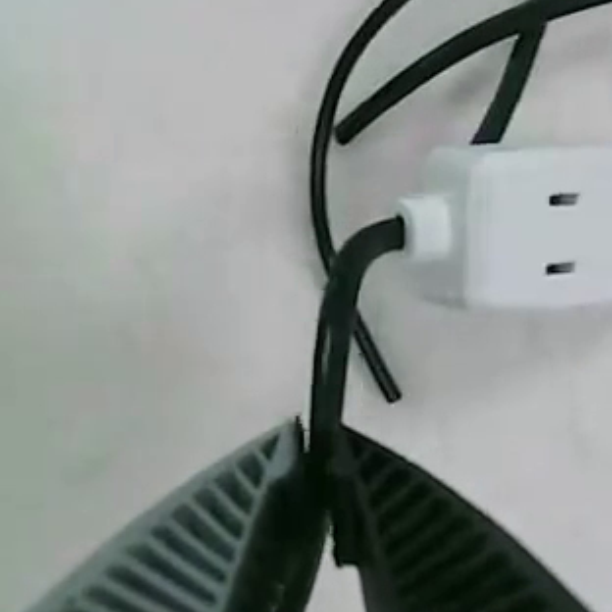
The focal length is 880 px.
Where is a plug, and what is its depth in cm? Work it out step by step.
Pixel: (510, 226)
Endpoints: (541, 148), (541, 306)
Apparent span = 306 - 148 = 158 px
Actual span ≈ 2.8 cm
Depth = focal length × actual span / apparent span = 880 × 2.8 / 158 = 15.6 cm
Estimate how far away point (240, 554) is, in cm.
10.0
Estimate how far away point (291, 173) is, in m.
0.195
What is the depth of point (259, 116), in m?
0.195
